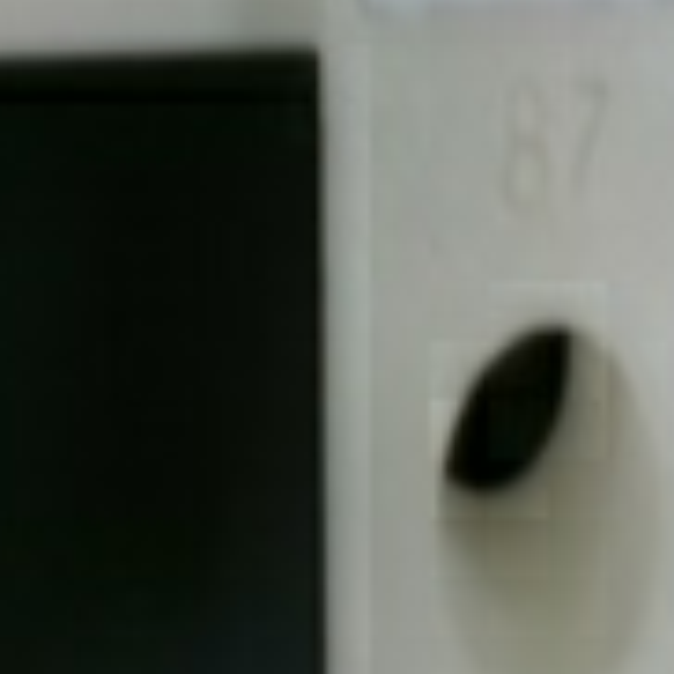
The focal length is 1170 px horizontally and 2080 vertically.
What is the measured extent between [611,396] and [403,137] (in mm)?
24

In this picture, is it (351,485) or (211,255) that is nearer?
(351,485)

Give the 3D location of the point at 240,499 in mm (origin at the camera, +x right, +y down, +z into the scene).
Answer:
(-9, 9, 108)

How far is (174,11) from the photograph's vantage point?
0.271 feet

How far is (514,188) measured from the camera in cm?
7.7

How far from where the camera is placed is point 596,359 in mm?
99

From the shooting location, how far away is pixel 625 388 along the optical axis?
3.20 inches

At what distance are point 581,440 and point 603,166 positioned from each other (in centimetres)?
2.9

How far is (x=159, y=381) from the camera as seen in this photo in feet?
0.350

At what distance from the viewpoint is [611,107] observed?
0.250 feet

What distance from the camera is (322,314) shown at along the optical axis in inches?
4.20

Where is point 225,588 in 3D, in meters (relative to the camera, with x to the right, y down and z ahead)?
(-0.010, 0.013, 0.109)

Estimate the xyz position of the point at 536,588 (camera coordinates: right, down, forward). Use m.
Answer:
(0.016, 0.011, 0.093)

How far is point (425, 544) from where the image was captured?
0.260ft

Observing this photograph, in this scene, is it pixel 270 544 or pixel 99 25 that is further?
pixel 270 544

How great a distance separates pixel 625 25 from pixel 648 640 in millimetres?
24

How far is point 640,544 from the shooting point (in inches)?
3.26

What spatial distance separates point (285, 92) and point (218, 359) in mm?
15

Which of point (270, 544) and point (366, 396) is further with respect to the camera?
point (270, 544)

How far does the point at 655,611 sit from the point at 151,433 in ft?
0.157
